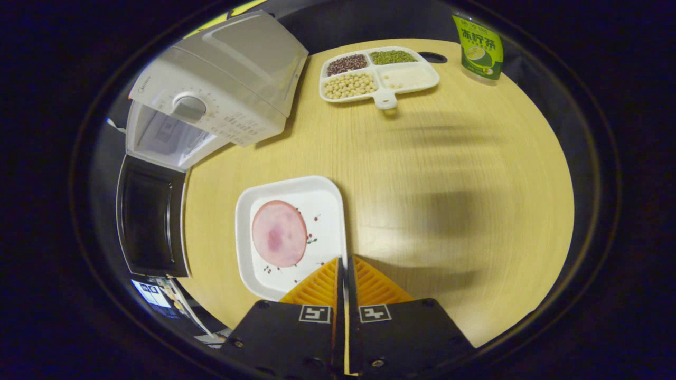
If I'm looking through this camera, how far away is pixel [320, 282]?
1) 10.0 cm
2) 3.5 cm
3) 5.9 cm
1)
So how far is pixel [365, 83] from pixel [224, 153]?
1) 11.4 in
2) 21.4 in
1)
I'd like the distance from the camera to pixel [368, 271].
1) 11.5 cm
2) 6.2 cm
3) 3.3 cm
1)
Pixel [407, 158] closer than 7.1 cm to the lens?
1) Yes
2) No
2)
